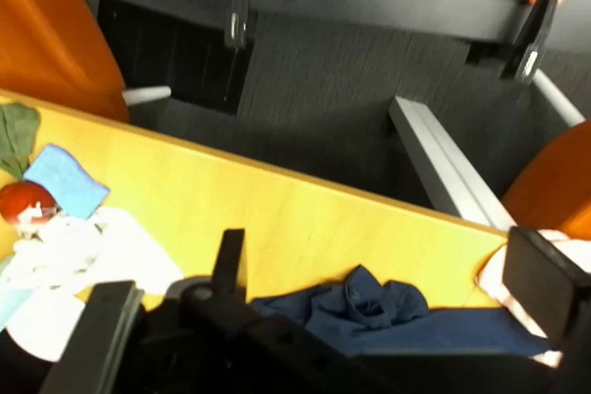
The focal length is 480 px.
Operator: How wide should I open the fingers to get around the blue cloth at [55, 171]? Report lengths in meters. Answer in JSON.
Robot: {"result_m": 0.061}
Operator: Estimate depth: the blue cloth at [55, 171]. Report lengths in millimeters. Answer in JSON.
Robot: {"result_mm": 689}
